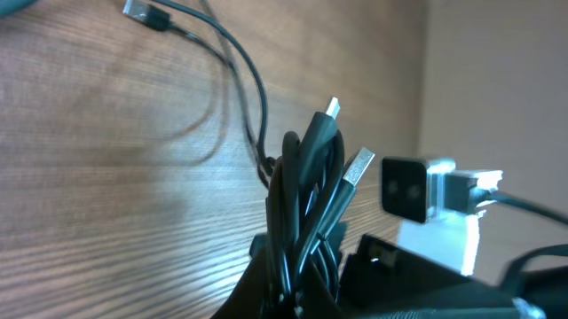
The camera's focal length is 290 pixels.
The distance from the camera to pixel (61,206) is 18cm.
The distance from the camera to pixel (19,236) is 16cm.
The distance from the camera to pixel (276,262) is 8cm.
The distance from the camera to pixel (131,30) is 20cm.
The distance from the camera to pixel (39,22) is 16cm.
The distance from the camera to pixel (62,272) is 18cm.
